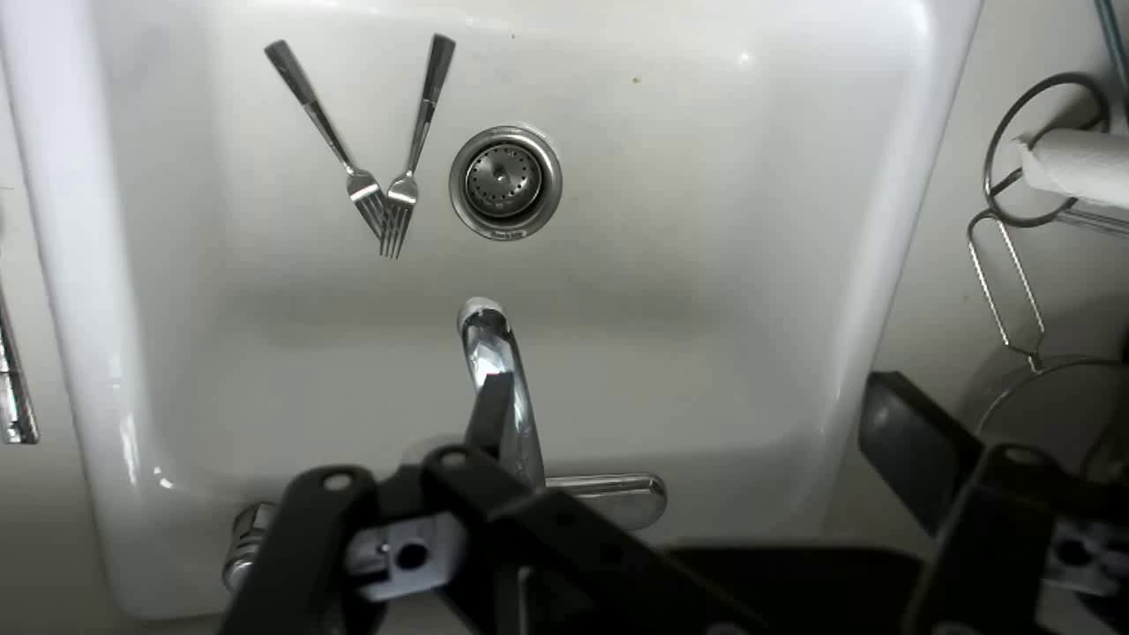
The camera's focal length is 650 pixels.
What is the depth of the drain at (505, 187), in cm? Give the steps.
Real size ≈ 11.1 cm
Edges: (498, 127), (512, 239)
Size in the image = sqrt((512 - 498)^2 + (239 - 127)^2) = 113 px
Distance = focal length * real size / size in the image = 650 * 11.1 / 113 = 63.8 cm
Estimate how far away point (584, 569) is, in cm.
8.2
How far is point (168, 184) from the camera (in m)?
0.468
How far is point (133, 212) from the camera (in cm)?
41.8
